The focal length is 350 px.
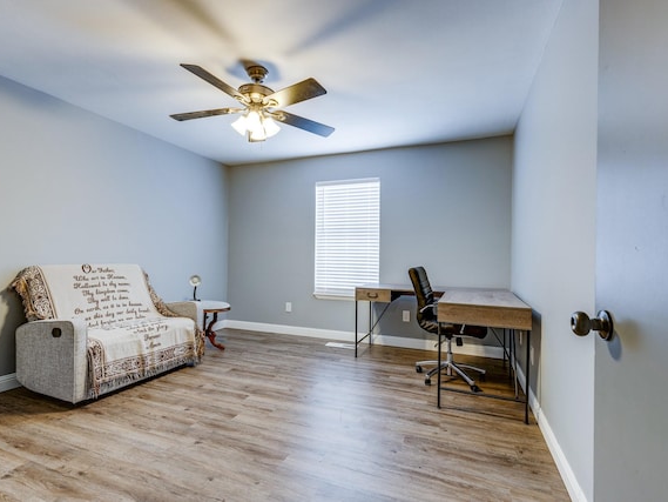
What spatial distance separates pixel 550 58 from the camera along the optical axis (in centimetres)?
213

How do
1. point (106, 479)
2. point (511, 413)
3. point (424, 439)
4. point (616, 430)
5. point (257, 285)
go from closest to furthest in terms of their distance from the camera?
point (616, 430) → point (106, 479) → point (424, 439) → point (511, 413) → point (257, 285)

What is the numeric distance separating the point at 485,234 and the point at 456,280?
59cm

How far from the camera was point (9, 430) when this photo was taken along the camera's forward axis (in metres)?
2.06

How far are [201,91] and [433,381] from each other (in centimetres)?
309

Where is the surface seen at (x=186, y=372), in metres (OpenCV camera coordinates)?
(-1.35, 1.11, 3.19)

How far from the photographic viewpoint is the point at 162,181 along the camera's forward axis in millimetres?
4029

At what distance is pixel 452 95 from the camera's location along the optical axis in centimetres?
291

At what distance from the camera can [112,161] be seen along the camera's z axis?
3.46 m

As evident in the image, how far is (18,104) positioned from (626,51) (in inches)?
148

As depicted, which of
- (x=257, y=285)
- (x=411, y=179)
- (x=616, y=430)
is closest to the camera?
(x=616, y=430)

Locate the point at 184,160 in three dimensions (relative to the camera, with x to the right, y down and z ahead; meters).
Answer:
(-1.86, -1.13, 4.36)

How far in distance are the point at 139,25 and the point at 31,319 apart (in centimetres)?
221

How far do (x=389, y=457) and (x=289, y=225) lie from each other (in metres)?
3.40

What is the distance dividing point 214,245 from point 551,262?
13.4 ft

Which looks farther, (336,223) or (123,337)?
(336,223)

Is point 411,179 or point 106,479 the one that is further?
point 411,179

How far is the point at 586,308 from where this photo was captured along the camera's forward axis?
56.7 inches

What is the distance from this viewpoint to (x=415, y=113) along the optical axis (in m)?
3.26

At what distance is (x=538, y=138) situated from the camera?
245cm

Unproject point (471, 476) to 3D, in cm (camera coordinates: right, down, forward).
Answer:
(67, 110, 174)

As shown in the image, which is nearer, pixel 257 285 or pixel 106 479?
pixel 106 479

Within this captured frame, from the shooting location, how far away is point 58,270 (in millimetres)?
2864
